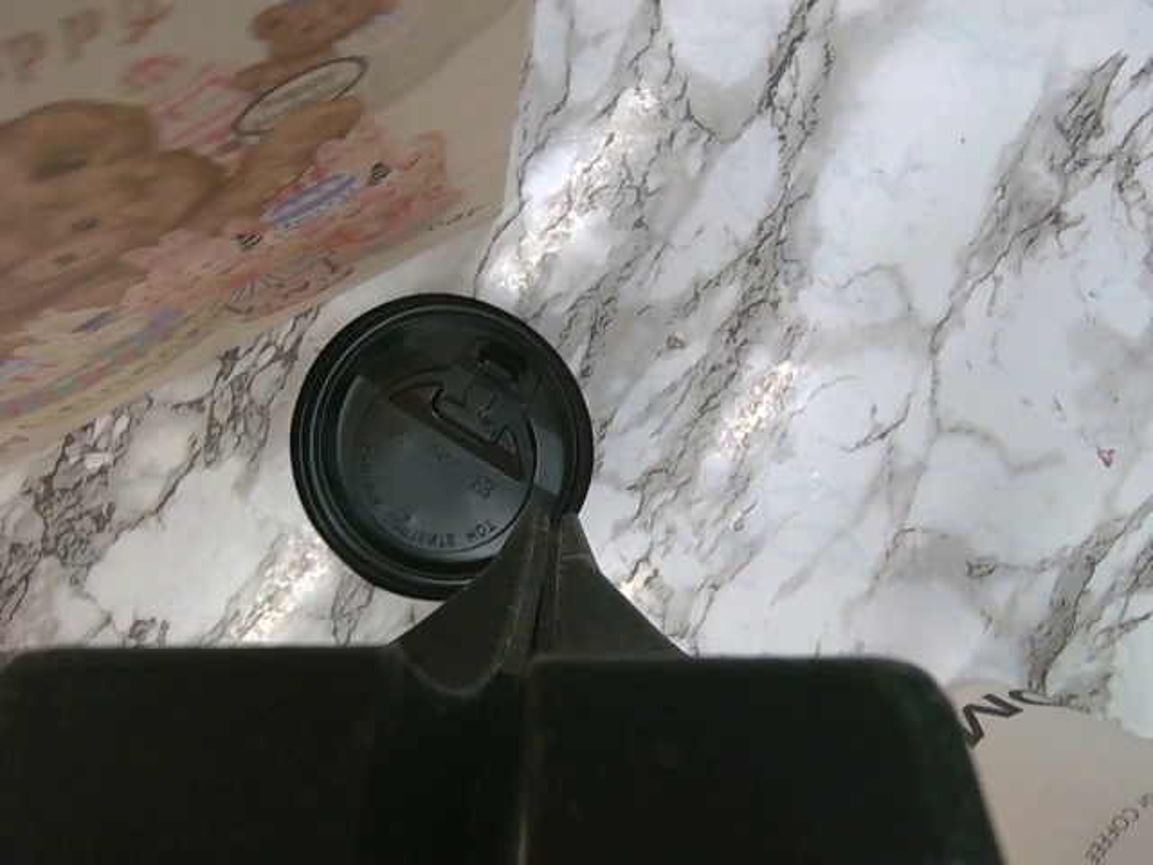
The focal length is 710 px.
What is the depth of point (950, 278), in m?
0.264
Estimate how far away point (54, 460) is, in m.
0.223
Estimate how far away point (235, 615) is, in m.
0.235
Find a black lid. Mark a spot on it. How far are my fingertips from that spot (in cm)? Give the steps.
Where the fingertips would meet: at (551, 530), depth: about 14.9 cm
Black lid: at (442, 418), depth: about 22.4 cm
Forward = object depth - fingertip depth = 22.4 - 14.9 = 7.5 cm
Right of the fingertips: about -3.8 cm
Down from the fingertips: about -2.6 cm
Distance = sqrt(forward^2 + right^2 + down^2) = sqrt(7.5^2 + (-3.8)^2 + (-2.6)^2) = 8.8 cm
